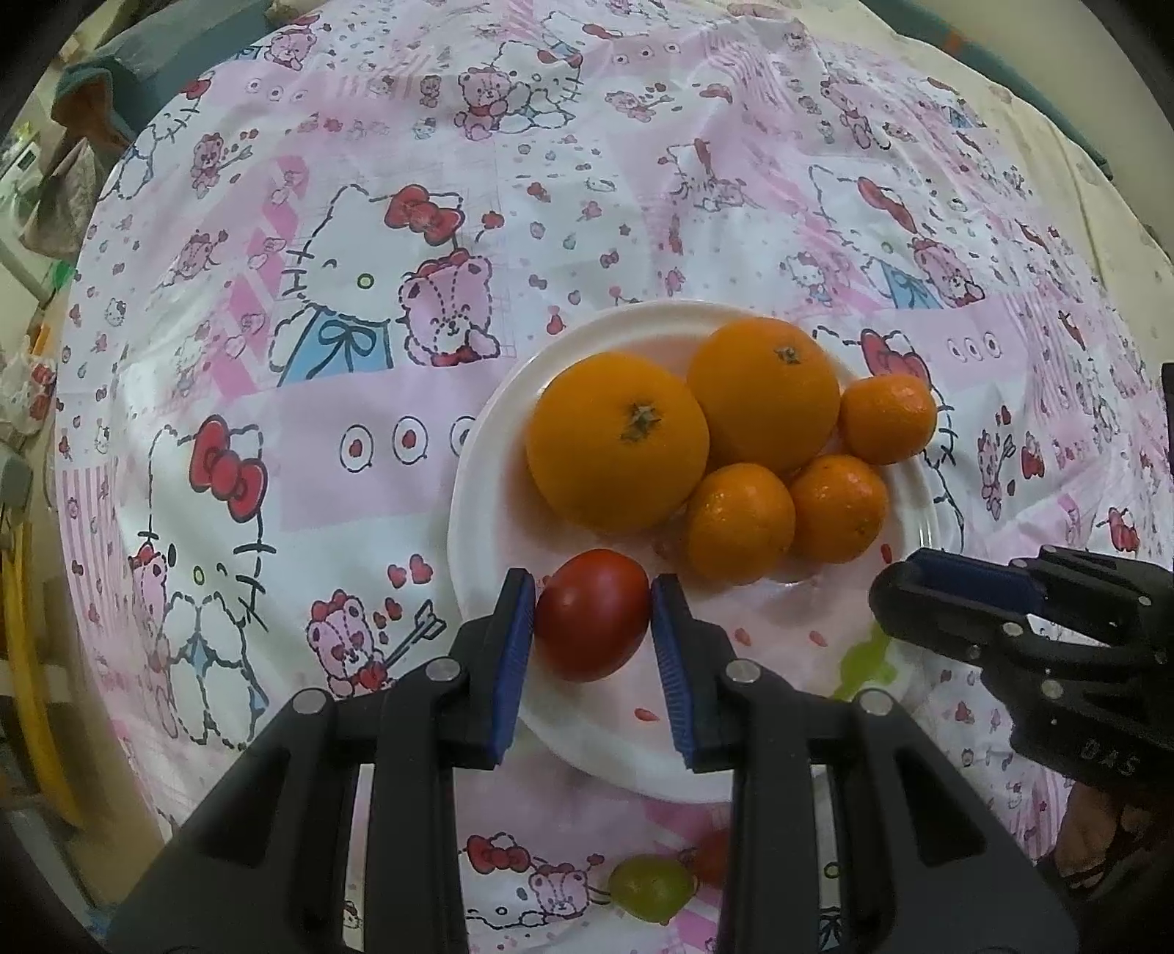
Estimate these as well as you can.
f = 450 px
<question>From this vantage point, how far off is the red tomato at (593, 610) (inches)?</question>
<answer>~4 inches</answer>
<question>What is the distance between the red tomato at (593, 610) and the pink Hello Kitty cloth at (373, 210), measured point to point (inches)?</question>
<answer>~9 inches</answer>
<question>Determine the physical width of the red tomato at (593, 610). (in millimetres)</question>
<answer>~29 millimetres</answer>
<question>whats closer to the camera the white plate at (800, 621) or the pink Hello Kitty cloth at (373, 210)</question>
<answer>The white plate</answer>
